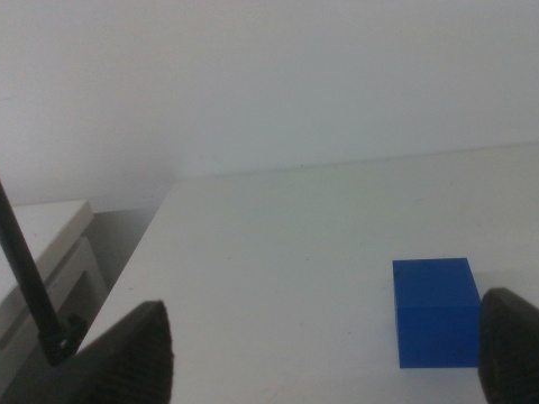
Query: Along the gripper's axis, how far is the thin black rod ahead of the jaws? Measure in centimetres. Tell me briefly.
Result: 29.0 cm forward.
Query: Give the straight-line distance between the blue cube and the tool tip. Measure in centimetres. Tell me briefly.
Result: About 20.2 cm straight-line.
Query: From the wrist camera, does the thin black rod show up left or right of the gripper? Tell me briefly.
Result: Left, judging by the image.
